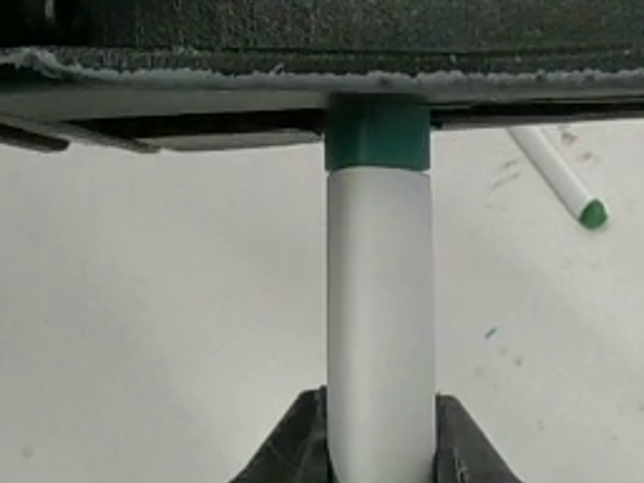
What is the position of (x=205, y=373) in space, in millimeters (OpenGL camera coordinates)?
(-50, -57, -427)

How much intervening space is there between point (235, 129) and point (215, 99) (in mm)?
22

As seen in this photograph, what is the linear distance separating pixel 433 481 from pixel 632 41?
5.4cm

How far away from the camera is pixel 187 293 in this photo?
17.94 inches

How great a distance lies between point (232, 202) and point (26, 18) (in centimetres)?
38.5

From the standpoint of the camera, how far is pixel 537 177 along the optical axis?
0.465 meters

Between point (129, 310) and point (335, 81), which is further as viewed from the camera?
point (129, 310)

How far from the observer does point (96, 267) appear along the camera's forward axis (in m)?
0.474

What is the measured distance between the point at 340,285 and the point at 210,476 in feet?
0.988

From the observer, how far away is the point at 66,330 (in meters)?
0.453

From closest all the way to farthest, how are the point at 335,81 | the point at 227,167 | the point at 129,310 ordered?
the point at 335,81
the point at 129,310
the point at 227,167

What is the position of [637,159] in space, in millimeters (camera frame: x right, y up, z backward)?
(150, 39, -462)

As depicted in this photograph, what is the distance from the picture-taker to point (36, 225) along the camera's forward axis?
0.497 meters

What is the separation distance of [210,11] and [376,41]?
0.017 metres

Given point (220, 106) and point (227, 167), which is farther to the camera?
point (227, 167)

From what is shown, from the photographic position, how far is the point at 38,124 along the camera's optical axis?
0.385 feet

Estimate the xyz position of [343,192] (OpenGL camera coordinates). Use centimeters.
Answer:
(0.3, 0.6, -11.5)

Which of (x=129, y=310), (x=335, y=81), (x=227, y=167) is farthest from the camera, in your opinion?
(x=227, y=167)

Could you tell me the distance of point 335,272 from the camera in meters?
0.114

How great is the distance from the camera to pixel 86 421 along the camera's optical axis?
1.386ft

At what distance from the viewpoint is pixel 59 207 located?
0.502 metres

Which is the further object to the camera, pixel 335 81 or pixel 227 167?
pixel 227 167

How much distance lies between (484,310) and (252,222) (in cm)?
12.1
